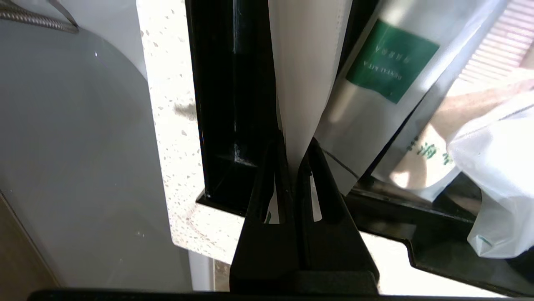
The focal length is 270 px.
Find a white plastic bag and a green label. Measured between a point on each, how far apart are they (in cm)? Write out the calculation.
White plastic bag: at (500, 175), depth: about 11.7 cm
Green label: at (388, 62), depth: about 11.7 cm
Gap in the image plane: about 6.9 cm
Depth gap = 11.7 - 11.7 = 0.0 cm
Total distance = sqrt(gap in the image plane^2 + depth gap^2) = sqrt(6.9^2 + 0.0^2) = 6.9 cm
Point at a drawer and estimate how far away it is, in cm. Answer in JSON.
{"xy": [225, 105], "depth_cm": 15.8}
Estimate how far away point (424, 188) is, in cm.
15.5
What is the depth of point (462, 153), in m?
0.115
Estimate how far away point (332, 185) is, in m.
0.102
